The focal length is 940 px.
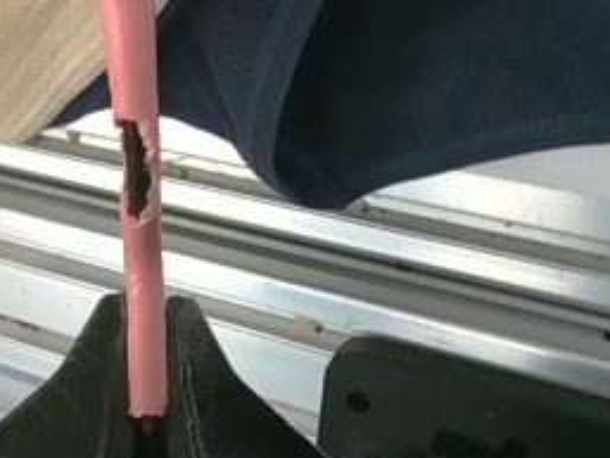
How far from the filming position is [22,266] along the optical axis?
29.0cm

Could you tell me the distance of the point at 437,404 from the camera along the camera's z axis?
0.248 metres

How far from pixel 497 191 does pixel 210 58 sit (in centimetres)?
7.8

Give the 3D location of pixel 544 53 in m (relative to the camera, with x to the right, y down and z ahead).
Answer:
(0.049, -0.037, 0.203)

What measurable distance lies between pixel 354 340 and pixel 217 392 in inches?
6.15

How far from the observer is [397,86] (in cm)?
21.4

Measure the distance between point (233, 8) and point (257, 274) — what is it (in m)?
0.087

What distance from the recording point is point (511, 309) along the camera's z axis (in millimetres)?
248

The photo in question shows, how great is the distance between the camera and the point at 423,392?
24.8cm

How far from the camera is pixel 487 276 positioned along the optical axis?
0.247 meters

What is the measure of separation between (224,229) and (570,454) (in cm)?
10.6

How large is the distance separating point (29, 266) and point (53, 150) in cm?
4.1

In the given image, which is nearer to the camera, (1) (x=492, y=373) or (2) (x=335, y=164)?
(2) (x=335, y=164)

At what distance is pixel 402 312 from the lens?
0.828 ft

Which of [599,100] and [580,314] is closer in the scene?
[599,100]

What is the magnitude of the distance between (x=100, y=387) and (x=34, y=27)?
0.077 meters

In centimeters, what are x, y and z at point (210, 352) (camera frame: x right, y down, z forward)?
(-1.2, 1.5, 11.6)

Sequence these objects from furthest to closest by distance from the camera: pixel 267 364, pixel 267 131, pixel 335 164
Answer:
pixel 267 364, pixel 335 164, pixel 267 131

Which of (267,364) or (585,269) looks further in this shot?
(267,364)

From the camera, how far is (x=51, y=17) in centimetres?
15.2

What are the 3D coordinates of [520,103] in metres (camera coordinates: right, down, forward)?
(0.045, -0.027, 0.208)

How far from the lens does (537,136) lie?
0.691 ft

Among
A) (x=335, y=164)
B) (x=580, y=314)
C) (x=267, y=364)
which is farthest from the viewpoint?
(x=267, y=364)
